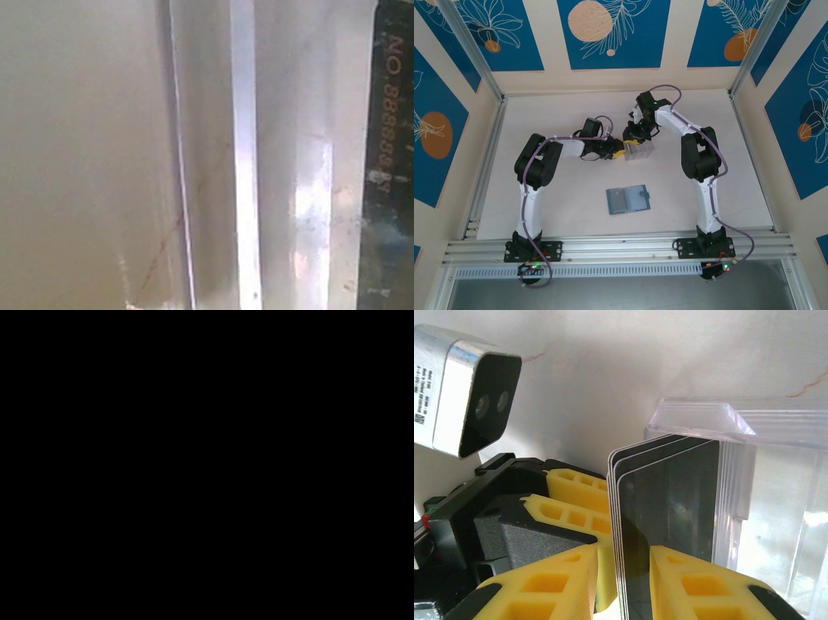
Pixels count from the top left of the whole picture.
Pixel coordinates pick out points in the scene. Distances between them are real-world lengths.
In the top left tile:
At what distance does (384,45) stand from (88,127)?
3.8cm

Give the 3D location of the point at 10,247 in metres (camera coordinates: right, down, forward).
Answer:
(-0.020, 0.010, 0.068)

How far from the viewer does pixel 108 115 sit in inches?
2.88

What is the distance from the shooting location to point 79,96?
6.9cm

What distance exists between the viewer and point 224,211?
0.305 feet

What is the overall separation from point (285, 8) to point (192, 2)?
1.3 cm

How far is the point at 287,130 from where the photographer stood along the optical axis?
0.089 metres

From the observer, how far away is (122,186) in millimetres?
78

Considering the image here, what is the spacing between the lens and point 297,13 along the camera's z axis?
0.278 feet

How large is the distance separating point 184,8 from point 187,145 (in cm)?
1.8

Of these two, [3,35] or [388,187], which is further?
[388,187]

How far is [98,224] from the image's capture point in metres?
0.076

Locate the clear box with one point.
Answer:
(245, 181)

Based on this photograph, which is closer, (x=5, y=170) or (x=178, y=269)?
(x=5, y=170)

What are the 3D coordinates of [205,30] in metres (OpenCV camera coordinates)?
(0.000, -0.016, 0.080)

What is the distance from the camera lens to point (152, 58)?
0.250ft
